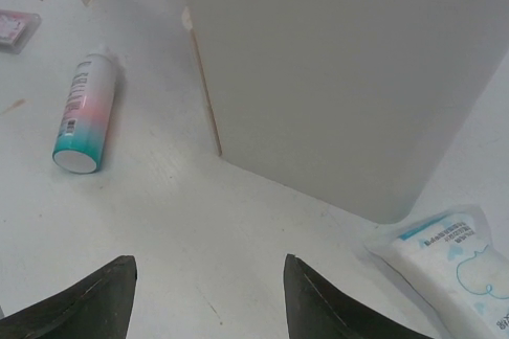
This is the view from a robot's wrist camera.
range to the small white bottle at (78, 148) from gripper tips (inches): 11.2
